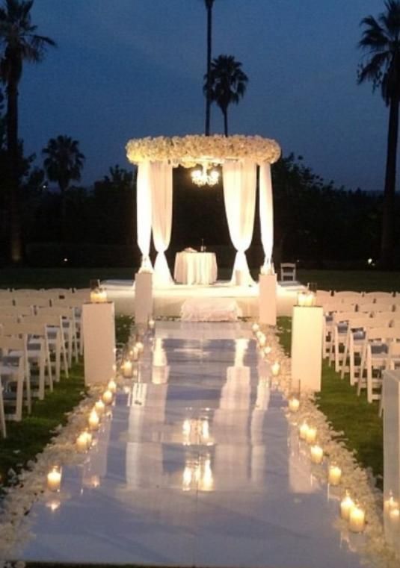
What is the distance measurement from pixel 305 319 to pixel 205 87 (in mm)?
44017

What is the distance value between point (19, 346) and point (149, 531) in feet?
11.7

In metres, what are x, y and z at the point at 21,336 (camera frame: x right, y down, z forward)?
(-1.90, 0.56, 9.62)

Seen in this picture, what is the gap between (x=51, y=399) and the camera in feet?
29.4

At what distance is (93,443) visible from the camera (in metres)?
6.89

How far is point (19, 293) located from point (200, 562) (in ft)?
31.7

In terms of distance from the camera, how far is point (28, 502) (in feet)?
17.7

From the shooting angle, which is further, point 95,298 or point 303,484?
point 95,298

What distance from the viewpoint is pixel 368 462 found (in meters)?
6.55

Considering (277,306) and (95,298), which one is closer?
(95,298)

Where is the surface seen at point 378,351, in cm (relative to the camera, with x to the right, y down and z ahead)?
(190, 71, 962)

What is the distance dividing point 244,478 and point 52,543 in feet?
5.30

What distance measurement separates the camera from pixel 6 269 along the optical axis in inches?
1276

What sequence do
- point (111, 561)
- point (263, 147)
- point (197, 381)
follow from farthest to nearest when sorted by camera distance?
1. point (263, 147)
2. point (197, 381)
3. point (111, 561)

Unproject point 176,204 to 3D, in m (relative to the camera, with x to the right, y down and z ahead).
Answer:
(-0.91, -3.11, 35.59)

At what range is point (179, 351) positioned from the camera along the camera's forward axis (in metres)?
12.1

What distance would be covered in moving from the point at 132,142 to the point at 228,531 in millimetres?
13784

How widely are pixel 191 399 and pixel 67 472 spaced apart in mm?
2791

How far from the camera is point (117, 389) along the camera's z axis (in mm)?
9195

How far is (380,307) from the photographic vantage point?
12.3 m

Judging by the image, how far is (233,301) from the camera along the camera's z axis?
16359mm

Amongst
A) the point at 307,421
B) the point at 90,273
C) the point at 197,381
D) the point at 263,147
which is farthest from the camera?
the point at 90,273
